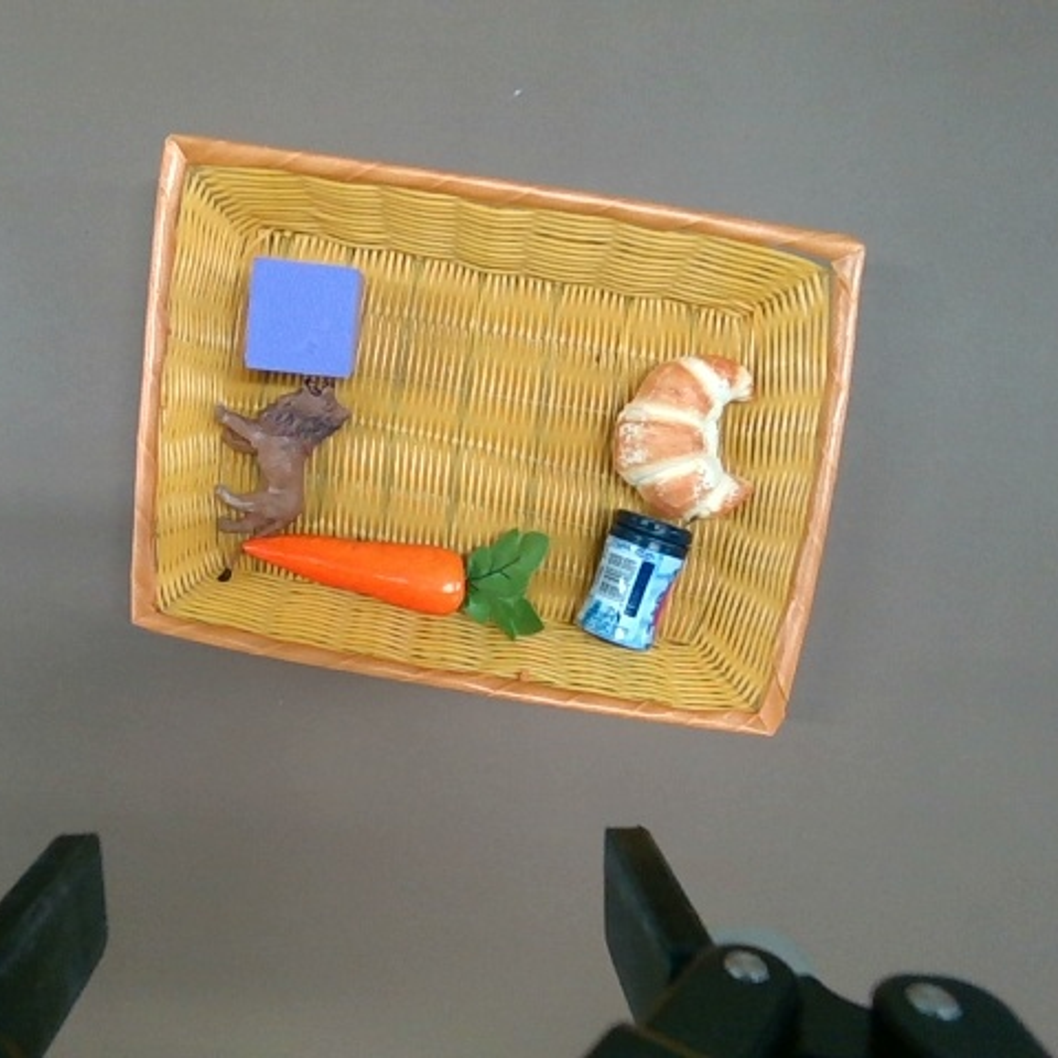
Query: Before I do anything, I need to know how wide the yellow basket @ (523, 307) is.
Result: around 0.393 m
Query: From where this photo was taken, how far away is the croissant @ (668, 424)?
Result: around 0.495 m
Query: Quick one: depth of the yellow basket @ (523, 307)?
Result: around 0.533 m
